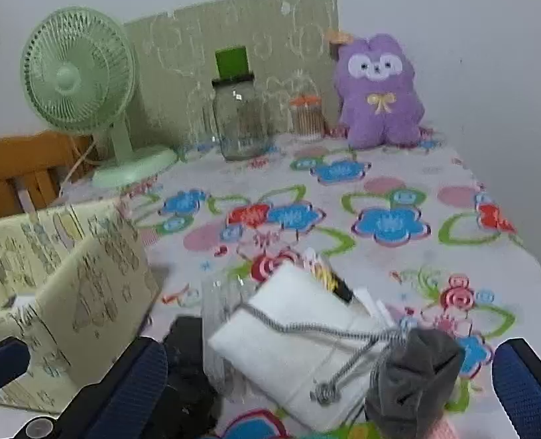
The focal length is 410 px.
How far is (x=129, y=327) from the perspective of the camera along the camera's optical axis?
30.9 cm

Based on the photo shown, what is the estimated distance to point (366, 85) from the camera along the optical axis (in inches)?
24.63

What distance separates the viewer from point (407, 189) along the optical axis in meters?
0.477

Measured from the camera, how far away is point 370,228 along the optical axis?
1.351ft

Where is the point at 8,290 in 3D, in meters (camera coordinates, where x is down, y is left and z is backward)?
(0.075, 0.294, -0.382)

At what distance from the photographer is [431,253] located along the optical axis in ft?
1.151

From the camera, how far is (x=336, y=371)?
21.3 cm

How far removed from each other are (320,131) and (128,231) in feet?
1.548

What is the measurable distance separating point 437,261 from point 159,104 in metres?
0.671

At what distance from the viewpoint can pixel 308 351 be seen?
217 millimetres

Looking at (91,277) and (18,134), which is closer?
(91,277)

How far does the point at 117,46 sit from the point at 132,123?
286 mm

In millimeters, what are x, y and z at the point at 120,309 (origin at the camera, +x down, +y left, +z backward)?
(69, 119, -300)

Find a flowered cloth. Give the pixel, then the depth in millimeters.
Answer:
(392, 231), 398 millimeters

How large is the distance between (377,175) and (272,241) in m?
0.198

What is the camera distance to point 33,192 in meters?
0.920

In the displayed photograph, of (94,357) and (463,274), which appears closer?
(94,357)

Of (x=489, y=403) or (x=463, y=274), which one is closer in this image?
(x=489, y=403)
